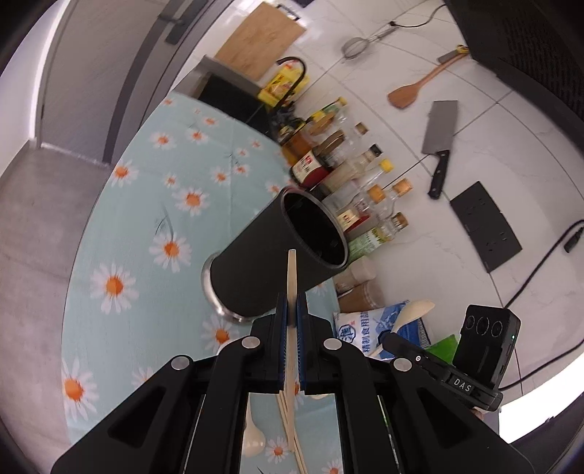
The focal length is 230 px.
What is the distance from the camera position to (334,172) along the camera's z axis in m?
0.563

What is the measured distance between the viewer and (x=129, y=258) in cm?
22.1

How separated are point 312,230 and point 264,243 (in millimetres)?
92

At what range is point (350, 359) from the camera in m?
0.072

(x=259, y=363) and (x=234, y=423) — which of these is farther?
(x=259, y=363)

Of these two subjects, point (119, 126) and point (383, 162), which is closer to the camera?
point (383, 162)

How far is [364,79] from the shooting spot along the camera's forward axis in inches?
26.03

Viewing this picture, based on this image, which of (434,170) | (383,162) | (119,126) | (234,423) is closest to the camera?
(234,423)

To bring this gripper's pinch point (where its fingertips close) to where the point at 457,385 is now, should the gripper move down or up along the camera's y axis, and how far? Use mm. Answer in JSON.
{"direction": "down", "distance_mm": 85}

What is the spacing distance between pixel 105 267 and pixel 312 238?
0.859ft

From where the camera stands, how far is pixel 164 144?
1.153 ft

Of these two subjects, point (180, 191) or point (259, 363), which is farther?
point (180, 191)

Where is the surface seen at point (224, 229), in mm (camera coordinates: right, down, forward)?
(-113, -23, 358)

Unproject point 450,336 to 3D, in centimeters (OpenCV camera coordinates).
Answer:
(27.7, 16.4, 30.2)

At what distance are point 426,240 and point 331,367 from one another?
43.4 centimetres

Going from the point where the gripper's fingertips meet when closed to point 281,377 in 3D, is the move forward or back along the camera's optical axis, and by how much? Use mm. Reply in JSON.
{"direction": "back", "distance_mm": 61}

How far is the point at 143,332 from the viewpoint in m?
0.191

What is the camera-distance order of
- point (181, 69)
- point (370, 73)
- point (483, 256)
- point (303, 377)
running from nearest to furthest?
point (303, 377)
point (483, 256)
point (370, 73)
point (181, 69)

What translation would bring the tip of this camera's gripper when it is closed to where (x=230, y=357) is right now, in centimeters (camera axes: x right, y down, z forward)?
(-2.2, 0.6, -5.9)

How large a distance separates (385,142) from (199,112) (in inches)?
20.17

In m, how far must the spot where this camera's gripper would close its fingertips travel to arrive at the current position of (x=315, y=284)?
0.105

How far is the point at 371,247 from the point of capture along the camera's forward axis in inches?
18.16

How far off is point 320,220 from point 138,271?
0.768ft

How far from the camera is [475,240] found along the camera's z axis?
1.069 feet

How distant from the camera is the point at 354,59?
740 millimetres

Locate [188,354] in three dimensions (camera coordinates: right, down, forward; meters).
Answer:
(-0.120, 0.127, 0.216)

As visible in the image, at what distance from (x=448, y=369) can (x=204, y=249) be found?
332mm
